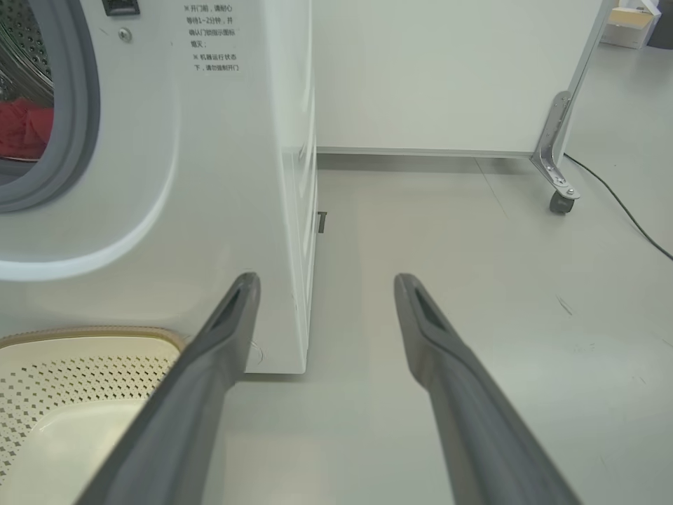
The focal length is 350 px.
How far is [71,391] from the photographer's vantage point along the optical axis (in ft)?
1.375

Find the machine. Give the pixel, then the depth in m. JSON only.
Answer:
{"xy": [201, 175], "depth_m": 0.253}

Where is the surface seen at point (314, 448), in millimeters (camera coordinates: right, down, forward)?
(-27, 240, 419)

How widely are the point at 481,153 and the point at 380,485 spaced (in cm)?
79.7

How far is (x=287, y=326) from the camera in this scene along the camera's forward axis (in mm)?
385

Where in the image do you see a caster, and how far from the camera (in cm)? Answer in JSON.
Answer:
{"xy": [561, 203], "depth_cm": 81.1}

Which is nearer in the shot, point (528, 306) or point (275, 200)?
point (275, 200)

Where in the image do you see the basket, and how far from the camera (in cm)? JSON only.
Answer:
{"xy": [40, 414], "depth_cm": 41.1}

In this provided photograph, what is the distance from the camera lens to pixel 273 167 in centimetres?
25.0

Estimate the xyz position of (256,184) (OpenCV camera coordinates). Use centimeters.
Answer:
(-6.2, -5.1, 25.9)

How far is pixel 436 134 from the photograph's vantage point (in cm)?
86.8

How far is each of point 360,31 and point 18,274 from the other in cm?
71.7

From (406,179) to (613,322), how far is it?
52.3cm

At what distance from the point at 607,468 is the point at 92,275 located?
624 mm

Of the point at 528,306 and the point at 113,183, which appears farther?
the point at 528,306

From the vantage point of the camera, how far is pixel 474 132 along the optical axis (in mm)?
866

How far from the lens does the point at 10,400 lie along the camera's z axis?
0.379 meters

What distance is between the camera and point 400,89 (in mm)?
790

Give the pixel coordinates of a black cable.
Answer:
[656,245]

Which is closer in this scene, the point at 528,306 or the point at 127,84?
the point at 127,84

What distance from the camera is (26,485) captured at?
1.189 feet
